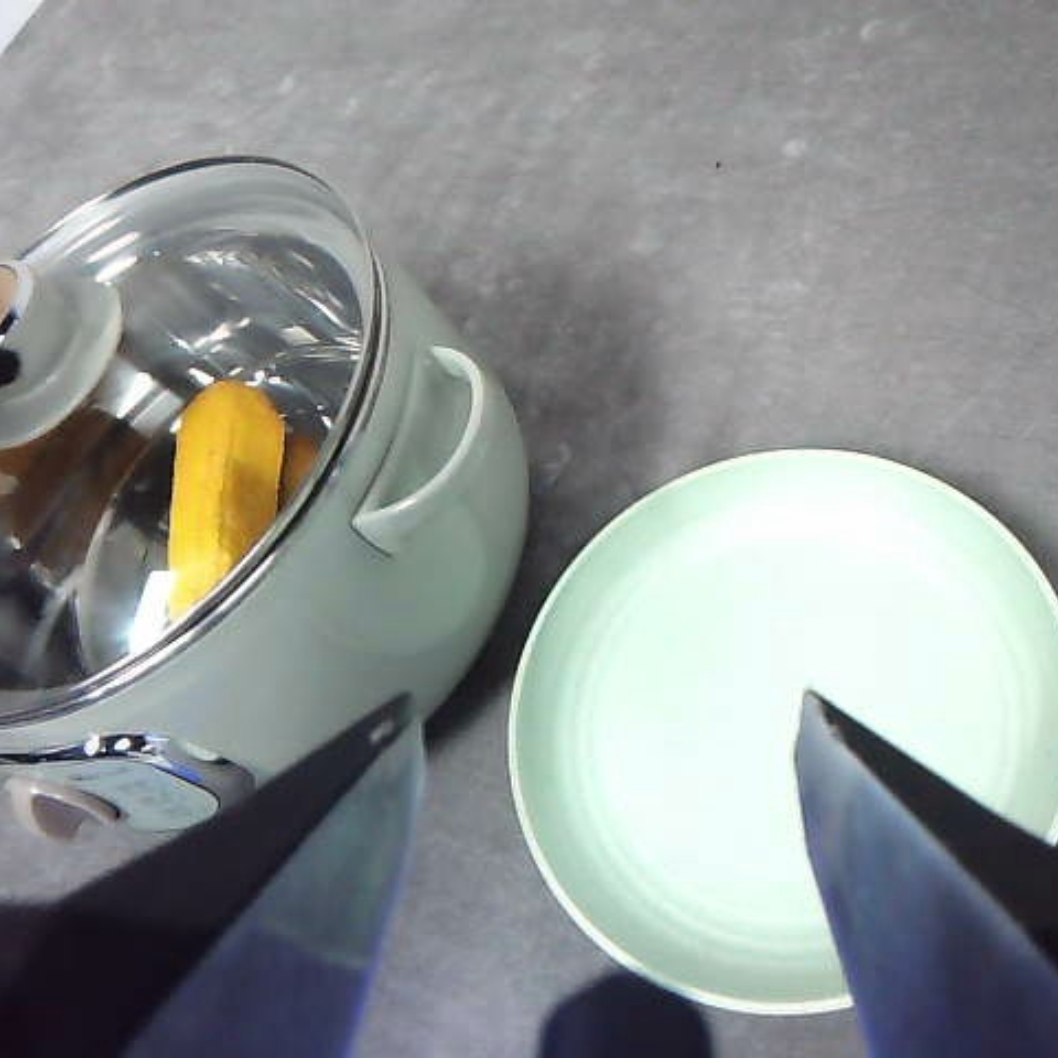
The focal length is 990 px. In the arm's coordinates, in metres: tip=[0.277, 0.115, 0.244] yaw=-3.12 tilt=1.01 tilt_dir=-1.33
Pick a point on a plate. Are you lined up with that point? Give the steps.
Plate: at (776, 574)
Where the gripper would land, going straight down: (824, 994)
Error right in the image ≈ -0.003 m
Error up in the image ≈ 0.152 m
Image right, in the arm's axes = (cos(yaw), sin(yaw)) = (cos(-3.12), sin(-3.12)) = (-1.000, -0.022)
Image up, in the arm's axes = (-sin(yaw), cos(yaw)) = (0.022, -1.000)
Move = error right × image right + error up × image up = -0.003 × (-1.000, -0.022) + 0.152 × (0.022, -1.000) = (0.006, -0.152) m
New position = tip + move = (0.277, 0.115) + (0.006, -0.152) = (0.283, -0.037) m
Distance to move = √(0.006² + (-0.152)²) = 0.152 m
Lined up (within 0.02 m)? 0.152 ≥ 0.02, so no
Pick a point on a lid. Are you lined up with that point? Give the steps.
Lid: at (80, 516)
Where the gripper would land, going straight down: (824, 994)
Error right in the image ≈ -0.301 m
Error up in the image ≈ 0.200 m
Image right, in the arm's axes = (cos(yaw), sin(yaw)) = (cos(-3.12), sin(-3.12)) = (-1.000, -0.022)
Image up, in the arm's axes = (-sin(yaw), cos(yaw)) = (0.022, -1.000)
Move = error right × image right + error up × image up = -0.301 × (-1.000, -0.022) + 0.200 × (0.022, -1.000) = (0.305, -0.193) m
New position = tip + move = (0.277, 0.115) + (0.305, -0.193) = (0.582, -0.078) m
Distance to move = √(0.305² + (-0.193)²) = 0.361 m
Lined up (within 0.02 m)? 0.361 ≥ 0.02, so no
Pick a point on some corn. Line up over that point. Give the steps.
Corn: at (232, 428)
Where the gripper would land, going straight down: (824, 994)
Error right in the image ≈ -0.222 m
Error up in the image ≈ 0.225 m
Image right, in the arm's axes = (cos(yaw), sin(yaw)) = (cos(-3.12), sin(-3.12)) = (-1.000, -0.022)
Image up, in the arm's axes = (-sin(yaw), cos(yaw)) = (0.022, -1.000)
Move = error right × image right + error up × image up = -0.222 × (-1.000, -0.022) + 0.225 × (0.022, -1.000) = (0.227, -0.220) m
New position = tip + move = (0.277, 0.115) + (0.227, -0.220) = (0.504, -0.105) m
Distance to move = √(0.227² + (-0.220)²) = 0.316 m
Lined up before moving (within 0.02 m)? 0.316 ≥ 0.02, so no
